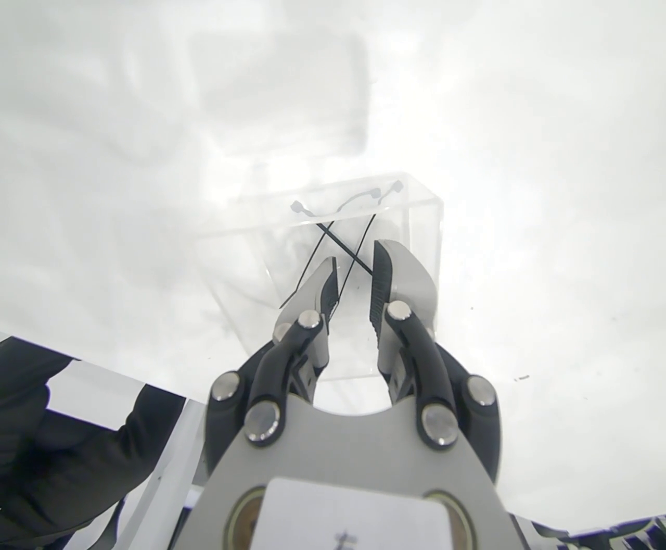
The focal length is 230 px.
Operator: Give the depth of the spot at (448,318) relative to the camera. (in meters)
Robot: 0.162 meters
Operator: Depth to the spot at (163,244), please. (in meters)
Robot: 0.131 meters
Operator: From the camera, how far is the spot at (413,243) (meters)?
Robot: 0.133 meters
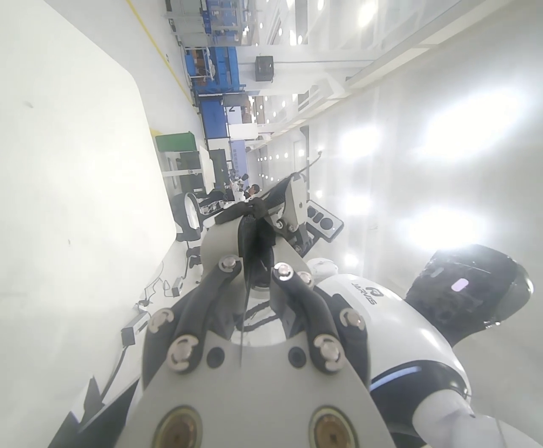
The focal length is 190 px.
Operator: Give the depth of the spot at (311,211) relative to the camera. (in meters)
Robot: 0.281 meters
Operator: Depth to the spot at (123,276), please. (in meters)
Robot: 0.445 meters
Operator: From the camera, how far is the spot at (108,412) (meters)?
Robot: 0.499 meters
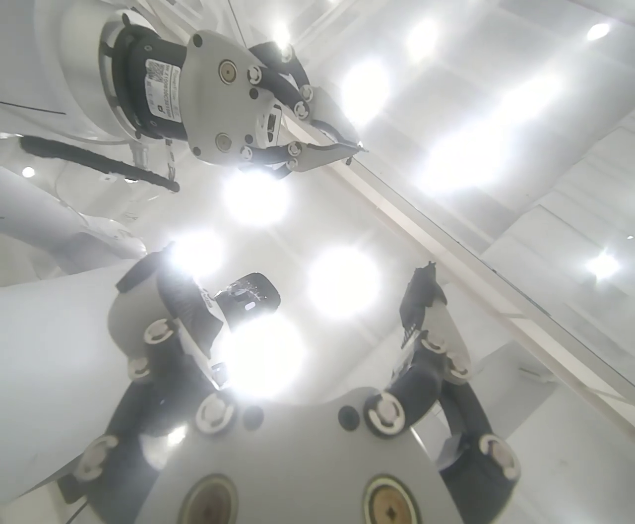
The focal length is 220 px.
Operator: Give the depth of the spot at (305,197) relative to the camera. (in meters)
Robot: 3.657 meters
Operator: Depth to the spot at (354,245), please. (in meters)
Robot: 3.434 meters
Operator: From the camera, how far is the spot at (292,238) (meters)?
Robot: 3.557 meters
